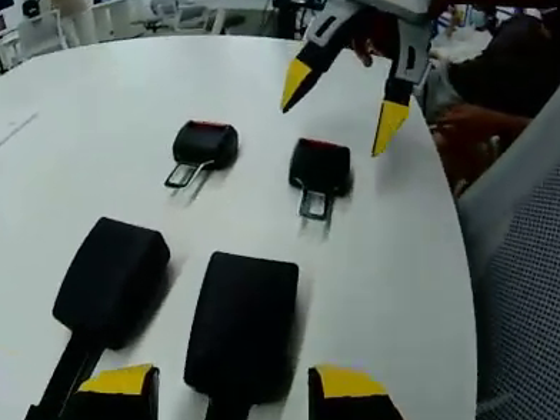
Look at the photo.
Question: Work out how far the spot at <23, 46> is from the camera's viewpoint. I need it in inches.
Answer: It's 63.1 in away.

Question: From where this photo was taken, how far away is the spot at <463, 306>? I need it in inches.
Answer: The depth is 7.3 in.

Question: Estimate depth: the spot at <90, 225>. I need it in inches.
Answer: About 8.1 in.

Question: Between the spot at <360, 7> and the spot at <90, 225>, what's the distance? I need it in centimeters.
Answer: I'd say 29.2 cm.

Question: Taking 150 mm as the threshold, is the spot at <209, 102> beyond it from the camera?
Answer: Yes

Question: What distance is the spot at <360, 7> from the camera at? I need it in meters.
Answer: Close to 0.215 m.

